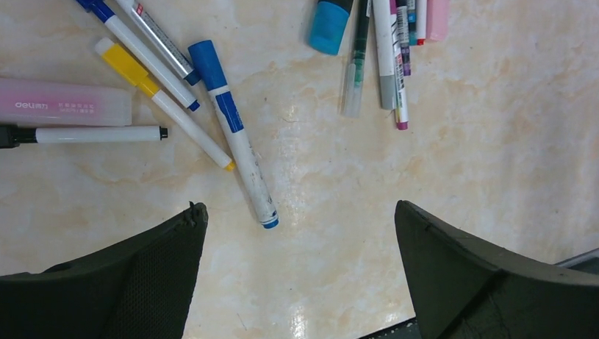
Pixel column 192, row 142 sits 22.7 cm from the camera.
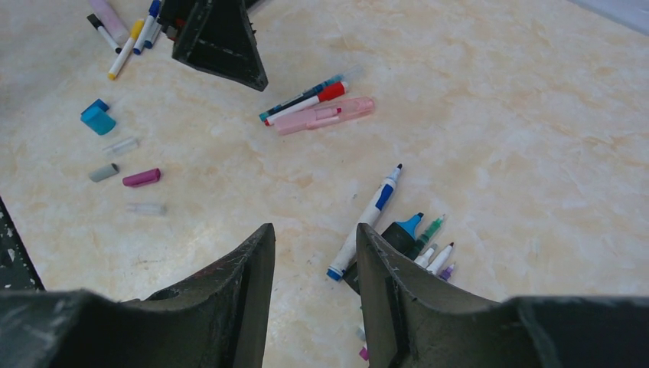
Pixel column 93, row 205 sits 38.1 cm from the camera.
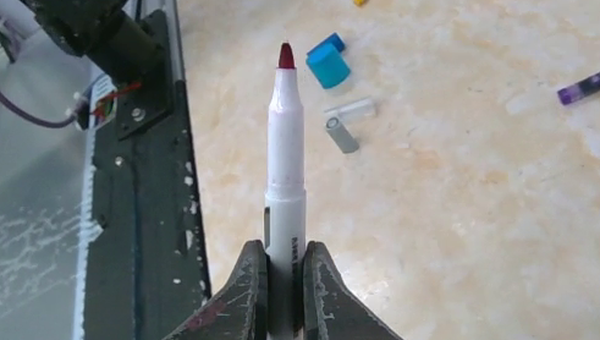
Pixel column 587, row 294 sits 25.9 cm from the camera.
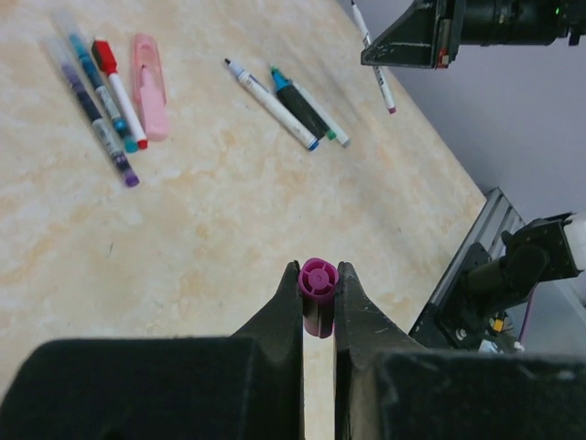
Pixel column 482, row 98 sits 68.8 cm from the camera.
